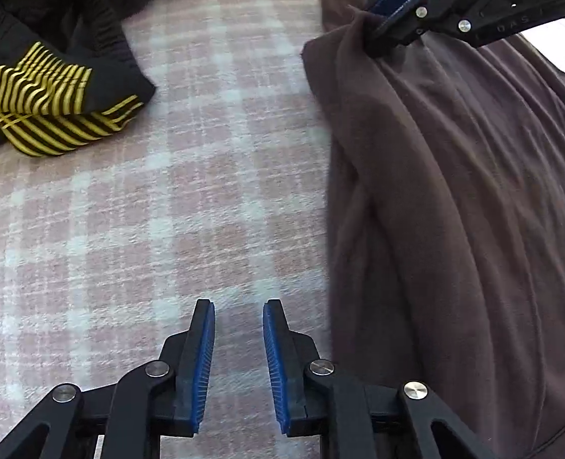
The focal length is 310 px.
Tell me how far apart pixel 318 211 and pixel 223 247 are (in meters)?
0.045

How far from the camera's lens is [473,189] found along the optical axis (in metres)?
0.156

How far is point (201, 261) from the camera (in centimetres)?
12.6

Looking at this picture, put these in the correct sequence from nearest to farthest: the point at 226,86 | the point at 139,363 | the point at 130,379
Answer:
the point at 130,379 < the point at 139,363 < the point at 226,86

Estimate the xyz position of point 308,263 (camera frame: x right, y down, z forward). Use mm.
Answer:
(11, 15, 131)

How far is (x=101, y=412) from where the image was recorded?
0.058 m

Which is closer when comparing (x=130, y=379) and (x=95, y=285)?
(x=130, y=379)

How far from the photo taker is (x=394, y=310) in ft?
0.409

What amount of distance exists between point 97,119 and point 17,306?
0.343 feet

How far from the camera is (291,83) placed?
16.4 centimetres

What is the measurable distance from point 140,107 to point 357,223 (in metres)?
0.123

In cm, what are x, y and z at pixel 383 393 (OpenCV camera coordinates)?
(2.7, 4.2, 6.9)

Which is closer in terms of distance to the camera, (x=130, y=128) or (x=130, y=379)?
(x=130, y=379)

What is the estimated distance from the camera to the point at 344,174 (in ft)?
0.478

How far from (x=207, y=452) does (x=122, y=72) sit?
0.609ft

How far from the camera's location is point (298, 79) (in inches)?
6.52

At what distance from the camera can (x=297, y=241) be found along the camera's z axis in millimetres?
134

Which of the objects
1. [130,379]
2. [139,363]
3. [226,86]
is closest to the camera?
[130,379]

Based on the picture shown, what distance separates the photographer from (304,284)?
0.420 ft

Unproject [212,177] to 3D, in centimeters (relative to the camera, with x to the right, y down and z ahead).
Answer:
(-3.2, -2.4, 13.8)

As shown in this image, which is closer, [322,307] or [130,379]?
[130,379]

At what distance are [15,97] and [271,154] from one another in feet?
0.466

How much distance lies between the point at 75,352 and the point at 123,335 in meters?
0.026
